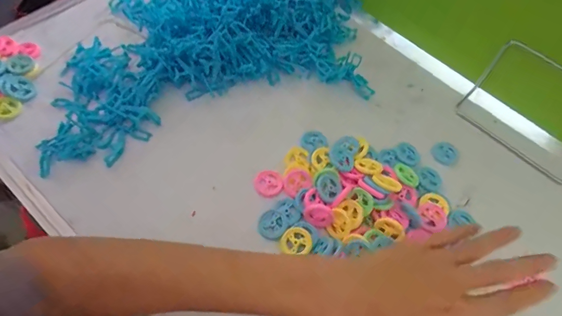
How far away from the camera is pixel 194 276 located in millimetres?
260

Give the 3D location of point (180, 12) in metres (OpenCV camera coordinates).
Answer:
(-0.123, -0.179, 0.434)

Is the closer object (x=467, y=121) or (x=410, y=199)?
(x=410, y=199)

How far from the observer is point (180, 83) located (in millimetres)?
419

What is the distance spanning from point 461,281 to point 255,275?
0.147 meters

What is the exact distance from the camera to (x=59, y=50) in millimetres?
454

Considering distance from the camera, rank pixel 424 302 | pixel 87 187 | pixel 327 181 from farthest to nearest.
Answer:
1. pixel 87 187
2. pixel 327 181
3. pixel 424 302

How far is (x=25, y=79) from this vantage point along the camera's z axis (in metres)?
0.428

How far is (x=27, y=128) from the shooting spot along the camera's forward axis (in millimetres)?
401

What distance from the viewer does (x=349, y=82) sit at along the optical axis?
443 millimetres

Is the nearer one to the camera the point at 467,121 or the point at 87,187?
the point at 87,187

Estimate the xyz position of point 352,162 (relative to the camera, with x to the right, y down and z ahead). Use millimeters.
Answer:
(76, 5, 379)

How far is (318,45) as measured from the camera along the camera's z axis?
457mm

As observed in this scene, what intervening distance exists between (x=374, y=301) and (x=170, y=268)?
148 mm

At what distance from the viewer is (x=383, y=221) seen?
0.342 metres

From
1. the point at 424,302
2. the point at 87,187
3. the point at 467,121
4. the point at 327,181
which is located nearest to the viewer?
the point at 424,302

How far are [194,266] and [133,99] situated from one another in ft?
0.755

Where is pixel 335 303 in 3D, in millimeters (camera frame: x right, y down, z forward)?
(37, 97, 236)

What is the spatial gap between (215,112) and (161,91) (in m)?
0.066

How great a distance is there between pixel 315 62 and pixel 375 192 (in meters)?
0.188

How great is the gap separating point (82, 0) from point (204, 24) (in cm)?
20.7

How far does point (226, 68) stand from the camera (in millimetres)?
426

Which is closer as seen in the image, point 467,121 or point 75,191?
point 75,191
